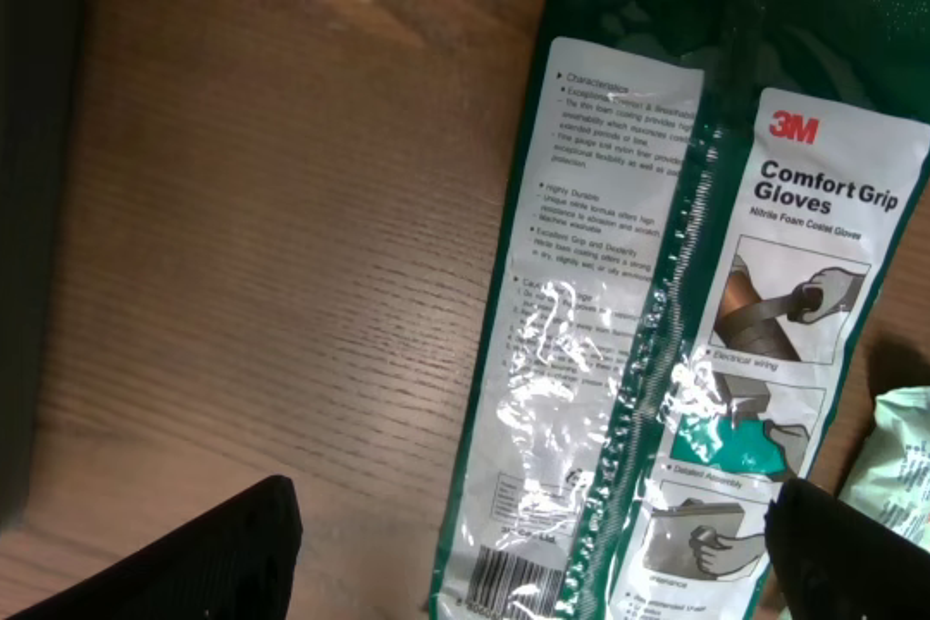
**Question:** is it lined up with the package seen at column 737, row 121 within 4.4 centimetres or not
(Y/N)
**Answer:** N

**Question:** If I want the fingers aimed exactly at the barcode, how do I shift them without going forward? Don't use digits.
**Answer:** left zero centimetres, down thirteen centimetres

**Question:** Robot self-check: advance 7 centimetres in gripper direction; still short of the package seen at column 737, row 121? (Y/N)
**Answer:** Y

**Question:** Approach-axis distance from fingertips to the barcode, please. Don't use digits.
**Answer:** eight centimetres

